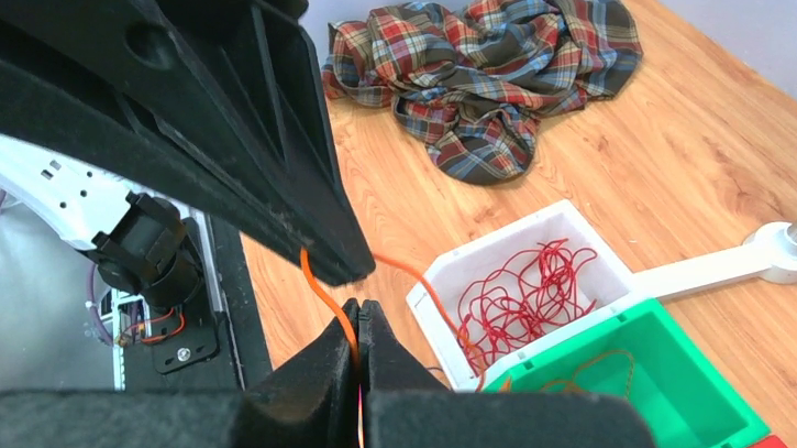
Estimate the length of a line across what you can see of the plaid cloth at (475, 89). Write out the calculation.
Real size: about 36.0 cm
Endpoints: (371, 105), (635, 65)
Size in the image = sqrt((635 - 371)^2 + (105 - 65)^2) = 267 px
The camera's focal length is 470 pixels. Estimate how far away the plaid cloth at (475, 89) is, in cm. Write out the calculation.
Depth = focal length * real size / size in the image = 470 * 36.0 / 267 = 63.4 cm
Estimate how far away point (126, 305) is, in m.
0.564
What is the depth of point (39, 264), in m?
0.617
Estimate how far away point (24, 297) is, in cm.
59.0
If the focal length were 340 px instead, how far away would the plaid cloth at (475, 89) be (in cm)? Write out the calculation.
Depth = focal length * real size / size in the image = 340 * 36.0 / 267 = 45.8 cm
